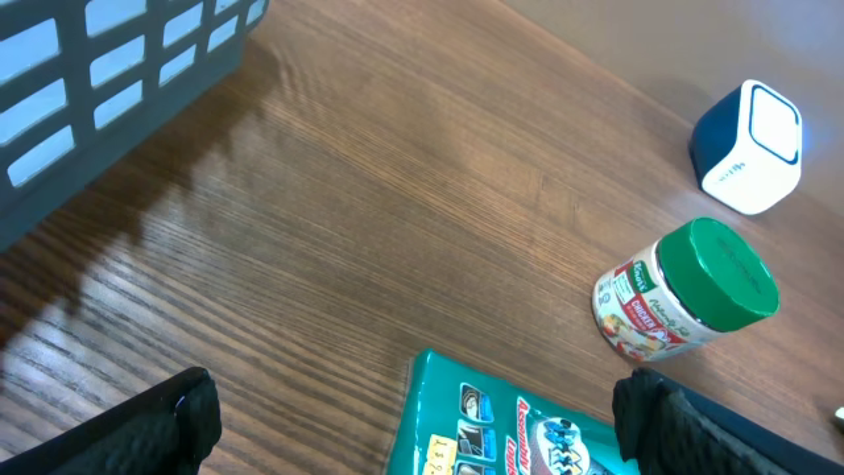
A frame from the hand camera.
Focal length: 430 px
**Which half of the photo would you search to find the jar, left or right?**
Right

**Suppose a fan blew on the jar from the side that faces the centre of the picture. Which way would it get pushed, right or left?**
Right

